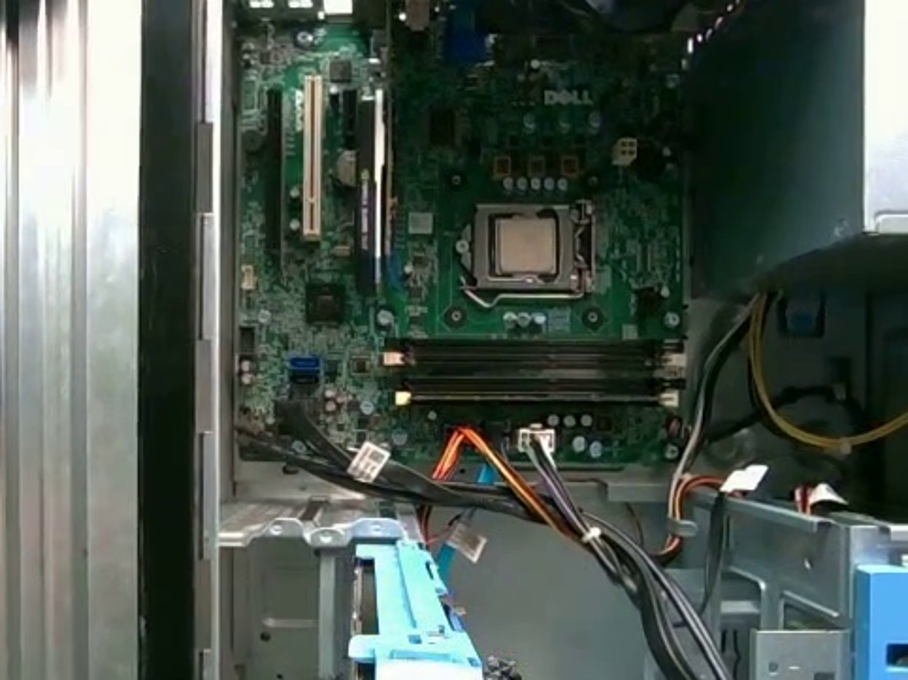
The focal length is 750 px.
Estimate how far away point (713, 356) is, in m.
0.401
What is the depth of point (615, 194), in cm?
40.7
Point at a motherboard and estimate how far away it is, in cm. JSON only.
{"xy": [464, 198], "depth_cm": 40.8}
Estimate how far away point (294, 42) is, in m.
0.410
